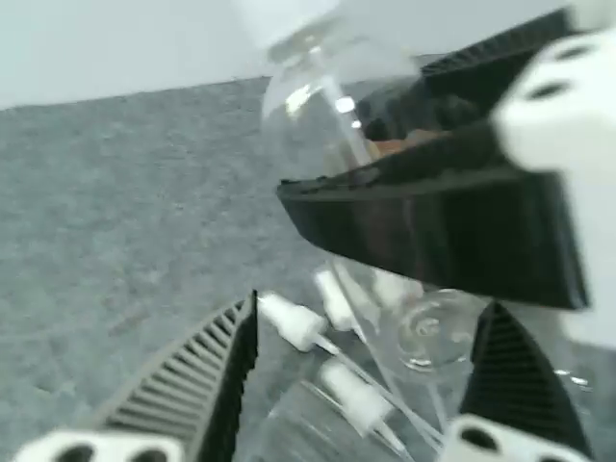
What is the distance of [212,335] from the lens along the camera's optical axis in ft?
0.344

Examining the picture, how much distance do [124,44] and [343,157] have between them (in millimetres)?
407

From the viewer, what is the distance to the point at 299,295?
0.264m

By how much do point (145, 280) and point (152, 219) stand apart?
2.28 inches

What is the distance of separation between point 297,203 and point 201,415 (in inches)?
1.93

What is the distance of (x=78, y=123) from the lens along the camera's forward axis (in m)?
0.391

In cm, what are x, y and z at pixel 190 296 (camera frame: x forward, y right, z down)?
(26.4, -7.1, 3.8)

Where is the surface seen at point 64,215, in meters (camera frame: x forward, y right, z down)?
(0.325, -0.180, -0.015)

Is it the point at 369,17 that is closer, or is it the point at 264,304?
the point at 264,304

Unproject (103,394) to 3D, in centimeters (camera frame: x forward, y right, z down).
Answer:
(22.8, -10.6, 8.3)

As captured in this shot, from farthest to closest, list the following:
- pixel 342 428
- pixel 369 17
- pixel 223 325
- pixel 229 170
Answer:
pixel 369 17, pixel 229 170, pixel 342 428, pixel 223 325

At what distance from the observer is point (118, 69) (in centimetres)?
43.9

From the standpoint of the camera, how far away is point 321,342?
9.39 inches

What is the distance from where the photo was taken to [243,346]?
0.108 meters

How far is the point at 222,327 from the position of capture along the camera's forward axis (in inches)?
4.29

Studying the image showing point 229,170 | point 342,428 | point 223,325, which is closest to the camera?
point 223,325

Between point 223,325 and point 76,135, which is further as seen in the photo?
point 76,135

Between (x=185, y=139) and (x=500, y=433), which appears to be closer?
(x=500, y=433)

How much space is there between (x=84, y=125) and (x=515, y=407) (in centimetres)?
41.2

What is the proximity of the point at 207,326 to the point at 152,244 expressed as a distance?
205mm

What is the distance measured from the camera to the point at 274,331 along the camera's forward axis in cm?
24.8

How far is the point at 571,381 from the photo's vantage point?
23.3 cm

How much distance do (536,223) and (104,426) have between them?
77mm
